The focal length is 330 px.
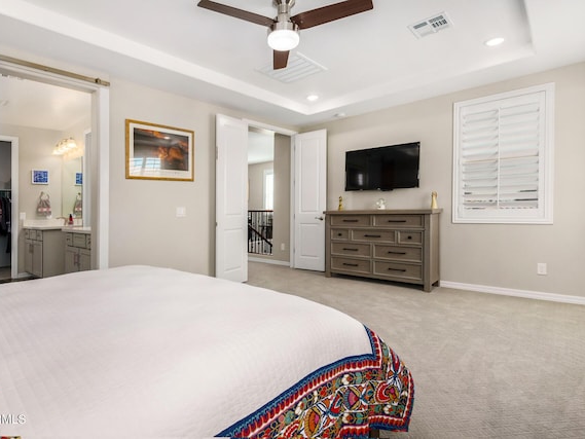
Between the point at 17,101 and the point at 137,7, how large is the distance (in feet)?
10.2

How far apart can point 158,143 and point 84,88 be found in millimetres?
895

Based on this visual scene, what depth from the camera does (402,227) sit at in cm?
421

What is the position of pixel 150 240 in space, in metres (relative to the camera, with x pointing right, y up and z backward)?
(-1.68, -0.24, -3.82)

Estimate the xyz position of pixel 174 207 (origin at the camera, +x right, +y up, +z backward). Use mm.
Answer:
(-1478, 154, -4050)

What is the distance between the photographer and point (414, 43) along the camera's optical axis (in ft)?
10.8

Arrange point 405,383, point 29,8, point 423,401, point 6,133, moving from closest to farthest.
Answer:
point 405,383, point 423,401, point 29,8, point 6,133

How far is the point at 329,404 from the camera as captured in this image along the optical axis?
99 centimetres

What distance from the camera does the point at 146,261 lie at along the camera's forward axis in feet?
12.5

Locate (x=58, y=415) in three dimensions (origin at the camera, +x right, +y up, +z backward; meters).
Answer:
(-0.42, -0.35, -0.57)

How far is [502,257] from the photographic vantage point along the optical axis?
397 centimetres

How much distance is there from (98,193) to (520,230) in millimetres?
4688

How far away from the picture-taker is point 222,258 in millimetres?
4389

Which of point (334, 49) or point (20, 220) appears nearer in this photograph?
point (334, 49)

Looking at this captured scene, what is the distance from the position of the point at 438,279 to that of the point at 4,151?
7.83 meters

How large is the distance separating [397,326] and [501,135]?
2736 mm

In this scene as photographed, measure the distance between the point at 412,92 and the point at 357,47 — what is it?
1254 mm

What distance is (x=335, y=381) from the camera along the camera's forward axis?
1028 millimetres

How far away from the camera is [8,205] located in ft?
18.4

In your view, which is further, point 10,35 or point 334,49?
point 334,49

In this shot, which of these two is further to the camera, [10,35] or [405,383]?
[10,35]

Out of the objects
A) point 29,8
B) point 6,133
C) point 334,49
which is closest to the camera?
point 29,8

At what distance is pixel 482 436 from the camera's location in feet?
4.73
